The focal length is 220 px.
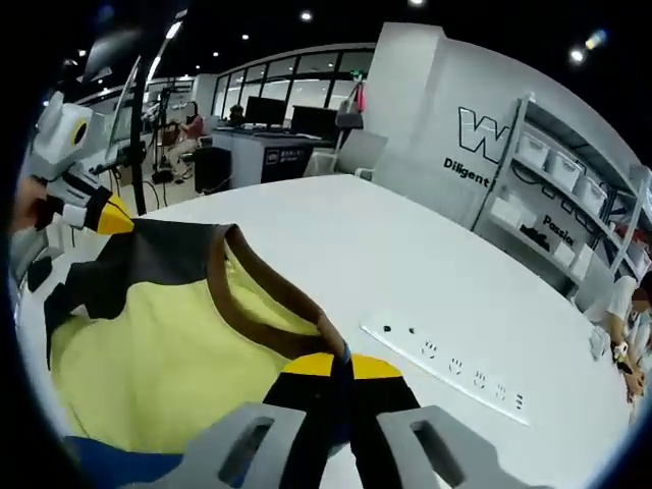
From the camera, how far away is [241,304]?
17.0 cm

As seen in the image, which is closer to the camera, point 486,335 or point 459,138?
point 486,335

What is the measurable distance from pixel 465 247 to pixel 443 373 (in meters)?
0.425

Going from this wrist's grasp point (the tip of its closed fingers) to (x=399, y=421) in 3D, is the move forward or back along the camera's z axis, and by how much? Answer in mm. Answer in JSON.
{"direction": "back", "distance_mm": 78}

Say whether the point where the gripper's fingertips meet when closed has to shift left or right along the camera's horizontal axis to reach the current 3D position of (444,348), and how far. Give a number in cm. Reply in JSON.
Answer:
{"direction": "right", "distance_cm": 12.3}

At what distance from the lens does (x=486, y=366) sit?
208 mm

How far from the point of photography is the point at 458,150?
5.968 ft

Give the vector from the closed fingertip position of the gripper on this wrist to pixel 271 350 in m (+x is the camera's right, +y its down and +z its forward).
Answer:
(-0.066, 0.025, 0.032)

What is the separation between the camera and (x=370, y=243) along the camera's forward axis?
40.2cm

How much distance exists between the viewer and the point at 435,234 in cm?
52.9

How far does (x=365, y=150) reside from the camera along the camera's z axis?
1.888m

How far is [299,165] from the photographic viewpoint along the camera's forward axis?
6.714 ft

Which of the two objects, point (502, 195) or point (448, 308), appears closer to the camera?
point (448, 308)

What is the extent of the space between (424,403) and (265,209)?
0.432m

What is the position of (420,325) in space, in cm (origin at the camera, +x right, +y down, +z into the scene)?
(10.7, 9.3, 25.5)

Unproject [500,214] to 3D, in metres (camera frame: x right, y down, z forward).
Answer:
(1.291, -0.319, 1.330)

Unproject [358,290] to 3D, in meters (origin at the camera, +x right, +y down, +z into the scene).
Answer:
(0.027, 0.049, 0.287)

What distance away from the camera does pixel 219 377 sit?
0.434ft

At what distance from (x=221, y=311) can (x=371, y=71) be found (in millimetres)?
2653

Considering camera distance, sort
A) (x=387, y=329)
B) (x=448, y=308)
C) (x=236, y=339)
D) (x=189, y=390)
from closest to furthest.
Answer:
1. (x=189, y=390)
2. (x=236, y=339)
3. (x=387, y=329)
4. (x=448, y=308)

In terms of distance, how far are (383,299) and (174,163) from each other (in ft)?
11.697

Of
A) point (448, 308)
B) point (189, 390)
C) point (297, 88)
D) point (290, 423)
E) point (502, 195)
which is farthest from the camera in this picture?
point (297, 88)

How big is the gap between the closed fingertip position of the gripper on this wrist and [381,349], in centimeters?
10.7

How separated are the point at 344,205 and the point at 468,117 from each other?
2159 millimetres

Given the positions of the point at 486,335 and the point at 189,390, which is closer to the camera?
the point at 189,390

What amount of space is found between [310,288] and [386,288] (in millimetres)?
111

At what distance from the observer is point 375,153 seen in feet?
6.006
